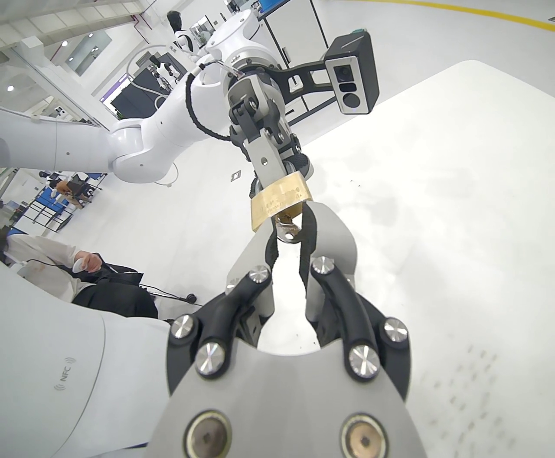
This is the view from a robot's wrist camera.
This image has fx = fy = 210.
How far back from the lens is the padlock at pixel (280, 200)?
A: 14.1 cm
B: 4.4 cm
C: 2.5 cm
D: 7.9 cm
A

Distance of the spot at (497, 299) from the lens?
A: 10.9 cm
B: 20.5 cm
B

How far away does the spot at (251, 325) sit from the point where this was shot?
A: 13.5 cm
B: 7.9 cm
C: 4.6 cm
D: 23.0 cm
B

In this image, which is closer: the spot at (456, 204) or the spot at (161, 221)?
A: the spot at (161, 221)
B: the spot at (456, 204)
B

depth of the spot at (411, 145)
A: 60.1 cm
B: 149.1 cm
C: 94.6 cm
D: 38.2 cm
D

